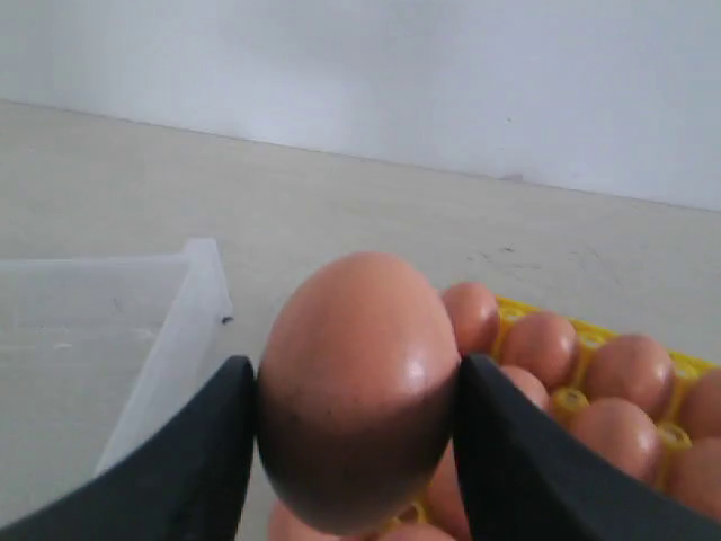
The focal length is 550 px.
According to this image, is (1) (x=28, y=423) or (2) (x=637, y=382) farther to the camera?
(1) (x=28, y=423)

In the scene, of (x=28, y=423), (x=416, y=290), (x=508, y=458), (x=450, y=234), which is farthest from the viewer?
(x=450, y=234)

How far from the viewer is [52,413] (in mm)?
365

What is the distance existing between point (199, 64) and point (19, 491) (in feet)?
1.527

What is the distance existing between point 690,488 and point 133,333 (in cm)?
36.3

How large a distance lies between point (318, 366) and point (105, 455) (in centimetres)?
21.0

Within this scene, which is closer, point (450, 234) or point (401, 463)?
point (401, 463)

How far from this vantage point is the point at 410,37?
523 mm

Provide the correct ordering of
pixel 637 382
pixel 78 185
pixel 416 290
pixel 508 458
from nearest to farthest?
pixel 508 458 → pixel 416 290 → pixel 637 382 → pixel 78 185

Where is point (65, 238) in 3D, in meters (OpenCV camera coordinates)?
(-0.275, -0.009, 0.527)

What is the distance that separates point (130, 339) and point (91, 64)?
43.3 cm

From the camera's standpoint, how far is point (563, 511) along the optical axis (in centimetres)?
6.7

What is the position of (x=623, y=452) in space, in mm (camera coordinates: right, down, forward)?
(118, 91, 249)

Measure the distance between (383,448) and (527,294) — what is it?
365 mm

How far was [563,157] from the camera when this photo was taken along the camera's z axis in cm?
54.6

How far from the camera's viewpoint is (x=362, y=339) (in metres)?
0.101

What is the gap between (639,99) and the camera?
0.487m

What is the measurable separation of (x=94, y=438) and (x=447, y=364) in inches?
12.38

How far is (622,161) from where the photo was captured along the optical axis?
1.732 feet

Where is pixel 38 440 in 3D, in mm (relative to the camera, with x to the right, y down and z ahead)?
(-199, 120, 349)

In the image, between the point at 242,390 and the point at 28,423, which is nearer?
the point at 242,390

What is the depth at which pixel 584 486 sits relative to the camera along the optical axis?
0.237ft

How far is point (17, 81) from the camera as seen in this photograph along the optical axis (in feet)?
2.494
